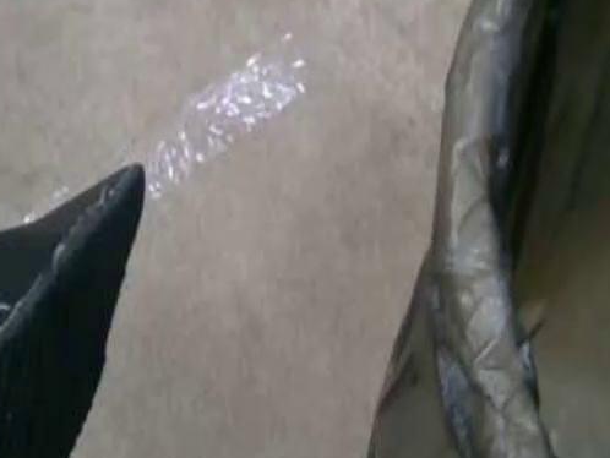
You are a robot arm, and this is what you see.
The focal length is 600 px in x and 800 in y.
**Pixel (178, 434) is how far from the camera? Reply in plain English.**
I'd say 34.7 centimeters.

**Pixel (172, 435) is how far from the camera? Reply in plain English.**
I'd say 34.6 centimeters.

**Pixel (202, 347) is how far from the camera? Reply in plain English.**
I'd say 36.9 centimeters.

**Pixel (286, 343) is how far from the camera? Reply in plain English.**
I'd say 37.7 centimeters.

**Pixel (119, 7) is how far from the camera? Reply in plain English.**
I'd say 48.3 centimeters.

**Pixel (168, 267) is how far from the camera? Reply in plain English.**
I'd say 39.0 centimeters.

**For the log: distance between pixel (202, 347) and pixel (168, 267)? Reply in plain English.**
4.8 centimeters or so.

